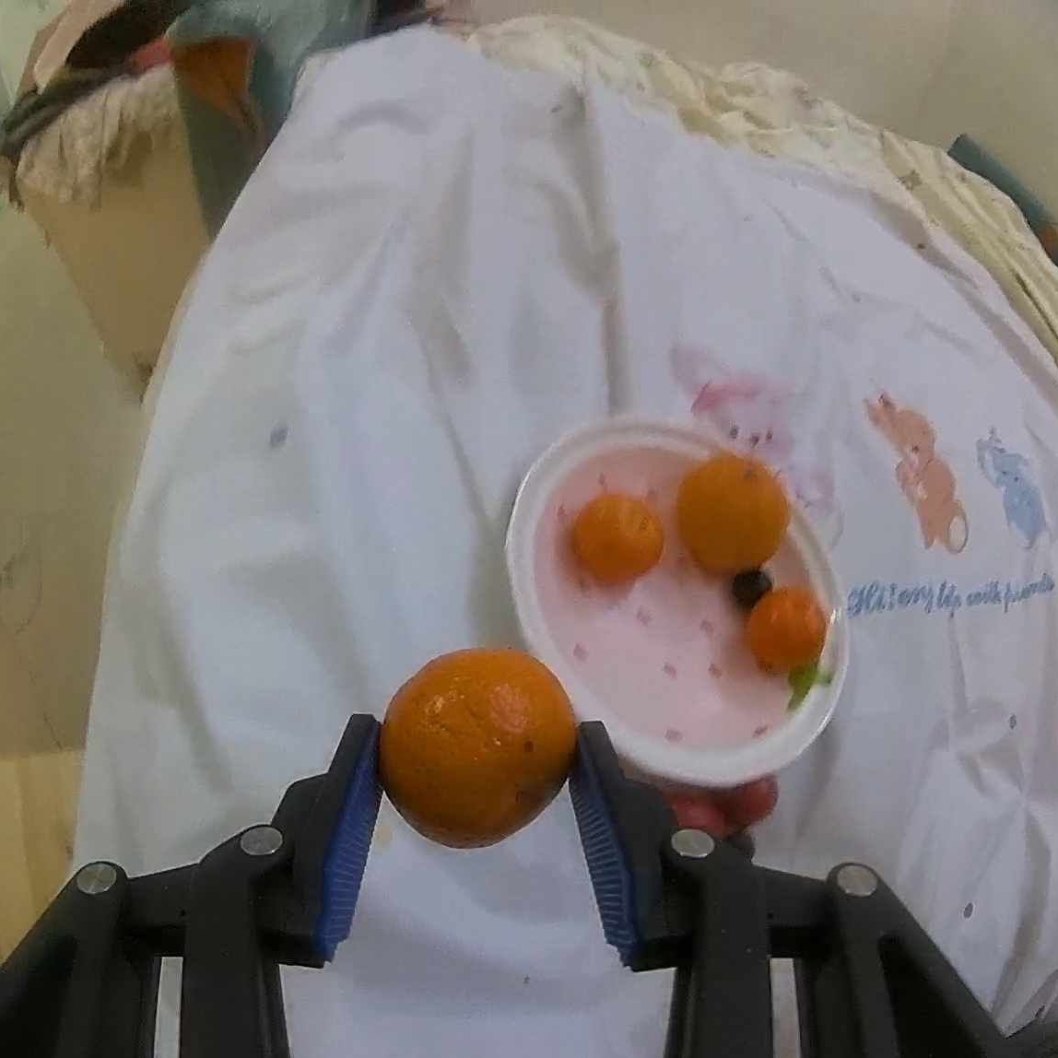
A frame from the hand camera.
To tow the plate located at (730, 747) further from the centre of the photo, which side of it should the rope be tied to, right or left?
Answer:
right
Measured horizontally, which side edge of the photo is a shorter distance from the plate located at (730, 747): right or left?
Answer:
right
